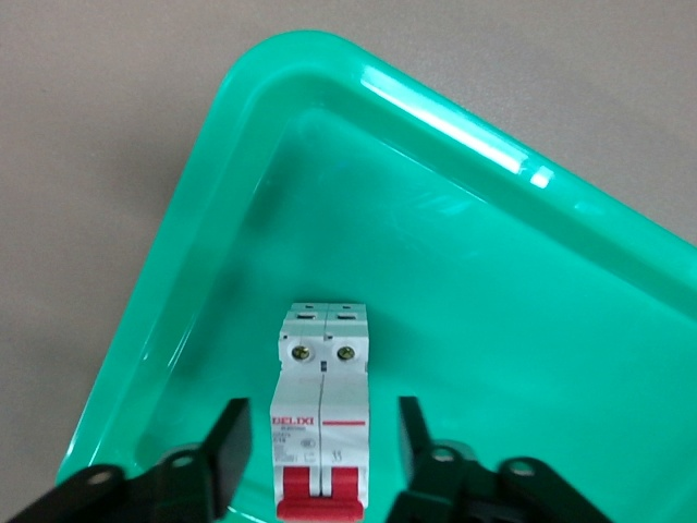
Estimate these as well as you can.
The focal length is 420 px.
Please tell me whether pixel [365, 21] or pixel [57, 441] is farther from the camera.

pixel [57, 441]

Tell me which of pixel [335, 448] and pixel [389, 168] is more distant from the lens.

pixel [389, 168]

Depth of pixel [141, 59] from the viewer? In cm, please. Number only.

17.6

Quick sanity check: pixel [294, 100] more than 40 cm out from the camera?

no

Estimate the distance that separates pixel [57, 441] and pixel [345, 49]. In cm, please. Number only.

24.6

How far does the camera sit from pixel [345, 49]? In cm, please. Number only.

15.2

